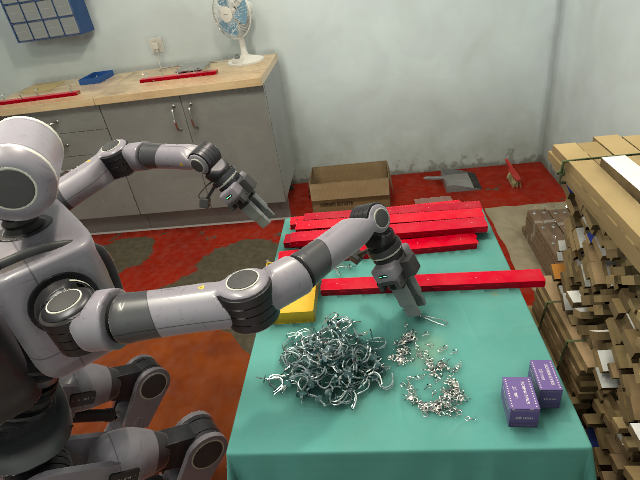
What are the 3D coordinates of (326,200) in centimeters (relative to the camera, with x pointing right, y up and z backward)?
(3.9, 23.8, -282.2)

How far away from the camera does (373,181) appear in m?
2.728

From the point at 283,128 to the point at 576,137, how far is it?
163.3 centimetres

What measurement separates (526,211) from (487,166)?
627 mm

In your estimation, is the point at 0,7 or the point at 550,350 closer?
the point at 550,350

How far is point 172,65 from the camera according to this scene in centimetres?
289.4

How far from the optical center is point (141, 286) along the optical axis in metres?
2.467

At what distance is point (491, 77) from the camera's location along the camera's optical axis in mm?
2810

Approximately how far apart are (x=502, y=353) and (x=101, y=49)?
295.5 cm

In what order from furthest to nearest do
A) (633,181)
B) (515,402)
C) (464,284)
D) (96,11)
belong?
(96,11), (464,284), (633,181), (515,402)

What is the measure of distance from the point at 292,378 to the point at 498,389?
1.172ft

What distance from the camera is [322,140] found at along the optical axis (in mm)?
3095

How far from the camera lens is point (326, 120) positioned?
9.907 ft

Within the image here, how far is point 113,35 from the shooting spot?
2821mm

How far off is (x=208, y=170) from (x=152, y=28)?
2.131 metres

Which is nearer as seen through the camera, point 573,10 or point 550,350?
point 550,350

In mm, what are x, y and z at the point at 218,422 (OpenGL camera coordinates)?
(-362, -651, -1671)

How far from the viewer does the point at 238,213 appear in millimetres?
2875

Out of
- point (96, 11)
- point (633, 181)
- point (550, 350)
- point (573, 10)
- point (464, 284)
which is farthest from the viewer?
point (96, 11)

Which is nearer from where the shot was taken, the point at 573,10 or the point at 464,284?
the point at 464,284

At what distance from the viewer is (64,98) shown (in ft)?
8.259

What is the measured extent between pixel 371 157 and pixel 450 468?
257.3 centimetres

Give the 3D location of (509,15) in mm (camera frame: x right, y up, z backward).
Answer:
(1062, 1258, -2624)
